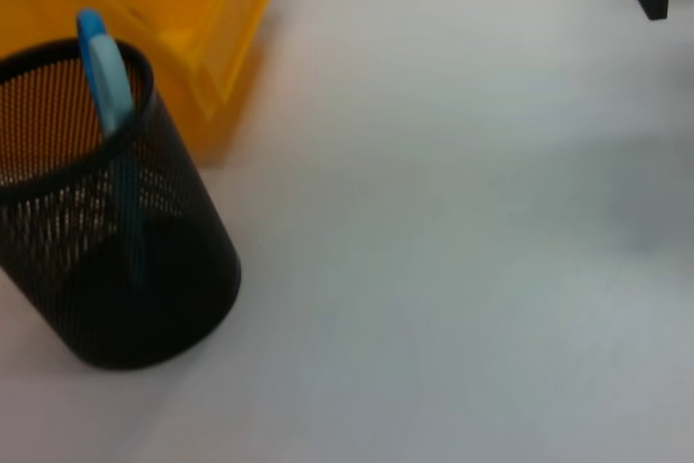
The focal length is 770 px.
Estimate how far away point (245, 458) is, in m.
0.276
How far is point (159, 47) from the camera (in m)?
0.341
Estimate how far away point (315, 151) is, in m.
0.387
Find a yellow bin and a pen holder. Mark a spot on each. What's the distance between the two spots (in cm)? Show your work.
Yellow bin: at (192, 1), depth ≈ 47.0 cm
Pen holder: at (116, 255), depth ≈ 27.4 cm
Gap across the image ≈ 15.0 cm
Depth gap = 47.0 - 27.4 = 19.6 cm
Straight-line distance = √(gap across the image² + depth gap²) = √(15.0² + 19.6²) = 24.7 cm
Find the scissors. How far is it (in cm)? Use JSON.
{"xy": [108, 76], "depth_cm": 25.1}
